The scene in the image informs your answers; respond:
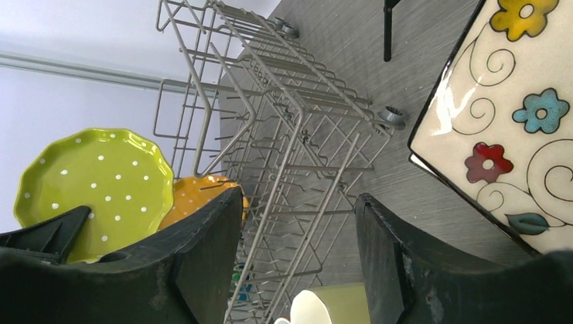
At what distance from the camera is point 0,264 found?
3.5cm

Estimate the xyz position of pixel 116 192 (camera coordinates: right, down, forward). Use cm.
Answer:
(-24.1, 4.4, 48.6)

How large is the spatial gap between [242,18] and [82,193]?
378 millimetres

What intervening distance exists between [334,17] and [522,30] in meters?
0.321

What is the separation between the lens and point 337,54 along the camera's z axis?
519 millimetres

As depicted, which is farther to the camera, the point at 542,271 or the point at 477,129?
the point at 477,129

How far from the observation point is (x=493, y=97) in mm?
280

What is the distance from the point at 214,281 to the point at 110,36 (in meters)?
0.883

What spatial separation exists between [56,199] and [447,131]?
49.4 centimetres

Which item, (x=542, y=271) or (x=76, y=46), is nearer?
(x=542, y=271)

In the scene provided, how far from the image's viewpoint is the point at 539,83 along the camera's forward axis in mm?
249

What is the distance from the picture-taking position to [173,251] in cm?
7.9

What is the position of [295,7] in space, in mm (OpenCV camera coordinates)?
(17, -301, 645)

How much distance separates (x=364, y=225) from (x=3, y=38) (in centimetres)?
101.2

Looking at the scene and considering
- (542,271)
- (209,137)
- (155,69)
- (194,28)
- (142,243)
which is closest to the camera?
(542,271)

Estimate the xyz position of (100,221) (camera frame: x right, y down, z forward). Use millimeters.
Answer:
(-252, 81, 468)

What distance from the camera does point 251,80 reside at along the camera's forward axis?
0.798 metres

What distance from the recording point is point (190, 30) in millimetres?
804

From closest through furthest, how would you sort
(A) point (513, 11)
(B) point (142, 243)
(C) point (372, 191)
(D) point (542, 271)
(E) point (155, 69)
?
(D) point (542, 271) → (B) point (142, 243) → (A) point (513, 11) → (C) point (372, 191) → (E) point (155, 69)

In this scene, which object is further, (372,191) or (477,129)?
(372,191)

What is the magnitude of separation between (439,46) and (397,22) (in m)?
0.079

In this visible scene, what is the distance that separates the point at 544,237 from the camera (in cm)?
23.8

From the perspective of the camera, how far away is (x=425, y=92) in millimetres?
372
